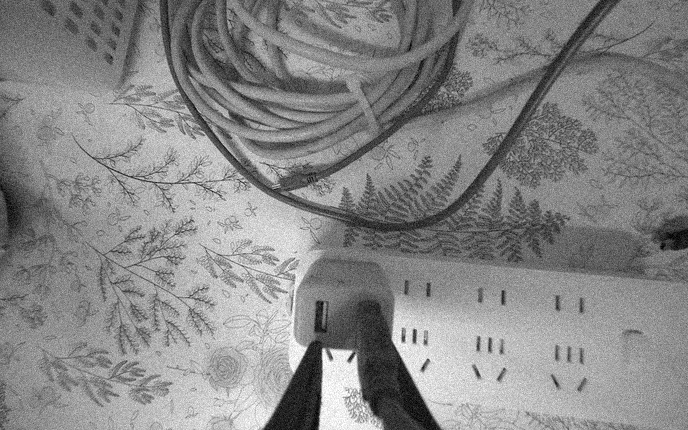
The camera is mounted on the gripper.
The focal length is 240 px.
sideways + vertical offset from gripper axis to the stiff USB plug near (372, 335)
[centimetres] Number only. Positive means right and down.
1, -2
